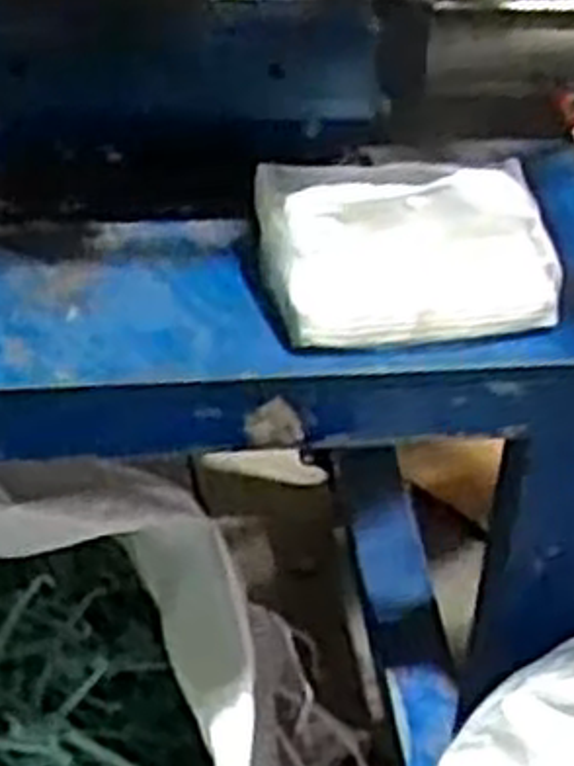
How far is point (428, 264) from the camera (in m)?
0.59
